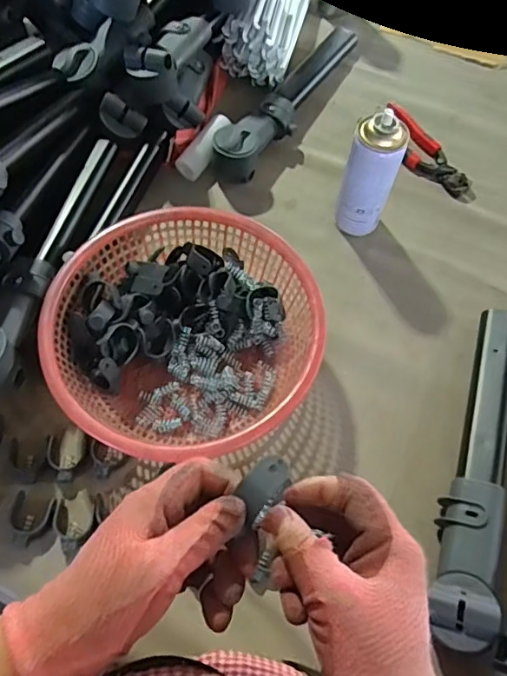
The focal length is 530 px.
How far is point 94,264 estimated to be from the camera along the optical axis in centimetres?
62.4

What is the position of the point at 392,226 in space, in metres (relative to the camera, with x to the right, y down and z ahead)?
(0.201, -0.161, 0.765)

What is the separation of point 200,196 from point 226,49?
0.864 ft

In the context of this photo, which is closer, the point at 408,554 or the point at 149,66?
the point at 408,554

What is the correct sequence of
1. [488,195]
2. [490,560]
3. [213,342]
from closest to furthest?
[490,560]
[213,342]
[488,195]

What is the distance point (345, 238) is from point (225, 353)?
257 mm

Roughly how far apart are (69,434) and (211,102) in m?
0.577

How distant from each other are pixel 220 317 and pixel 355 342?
0.177 m

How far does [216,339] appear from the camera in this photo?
0.642 metres

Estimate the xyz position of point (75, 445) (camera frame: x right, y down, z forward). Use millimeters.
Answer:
(-199, 120, 595)

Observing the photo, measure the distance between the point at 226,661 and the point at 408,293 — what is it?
1.675ft

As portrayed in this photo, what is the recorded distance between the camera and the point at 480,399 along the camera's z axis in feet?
2.034

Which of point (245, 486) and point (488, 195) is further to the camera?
point (488, 195)

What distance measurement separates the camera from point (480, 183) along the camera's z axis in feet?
2.832

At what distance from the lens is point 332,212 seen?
0.782 m

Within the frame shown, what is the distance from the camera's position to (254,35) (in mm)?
850

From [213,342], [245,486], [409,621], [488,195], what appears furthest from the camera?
[488,195]

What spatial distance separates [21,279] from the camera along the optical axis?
588 millimetres

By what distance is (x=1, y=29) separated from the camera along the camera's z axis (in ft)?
2.418

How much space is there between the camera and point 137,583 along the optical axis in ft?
0.870

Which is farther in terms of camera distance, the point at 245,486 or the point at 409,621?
the point at 245,486

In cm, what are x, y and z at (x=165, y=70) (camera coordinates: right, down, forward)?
(-12.0, -36.3, 72.1)

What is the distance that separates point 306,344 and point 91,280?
0.872 feet
